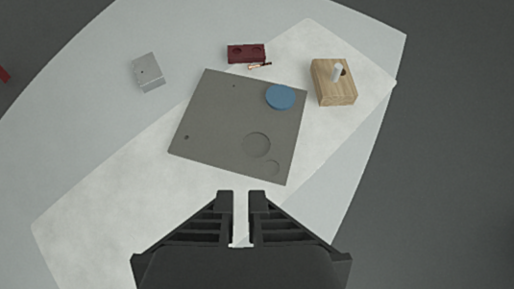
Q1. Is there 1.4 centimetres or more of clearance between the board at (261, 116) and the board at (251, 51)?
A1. Yes.

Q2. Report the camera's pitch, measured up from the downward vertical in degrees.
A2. Around 25 deg.

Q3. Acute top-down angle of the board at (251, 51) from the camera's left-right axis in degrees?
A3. Around 4 deg.

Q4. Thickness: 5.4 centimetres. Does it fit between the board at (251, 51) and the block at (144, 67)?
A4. Yes.

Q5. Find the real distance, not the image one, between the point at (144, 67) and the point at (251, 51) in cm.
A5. Around 19.7 centimetres.

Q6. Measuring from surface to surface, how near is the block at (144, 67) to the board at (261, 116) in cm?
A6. Around 6.2 centimetres.

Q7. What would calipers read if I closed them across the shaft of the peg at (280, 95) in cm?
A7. Around 4.8 centimetres.

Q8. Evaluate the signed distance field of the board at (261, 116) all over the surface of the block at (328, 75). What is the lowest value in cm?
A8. Around 1.6 centimetres.

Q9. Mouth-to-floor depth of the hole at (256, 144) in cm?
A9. Around 0.5 centimetres.

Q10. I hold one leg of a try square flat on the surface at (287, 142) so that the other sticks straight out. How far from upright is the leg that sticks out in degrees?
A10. Around 0 deg.

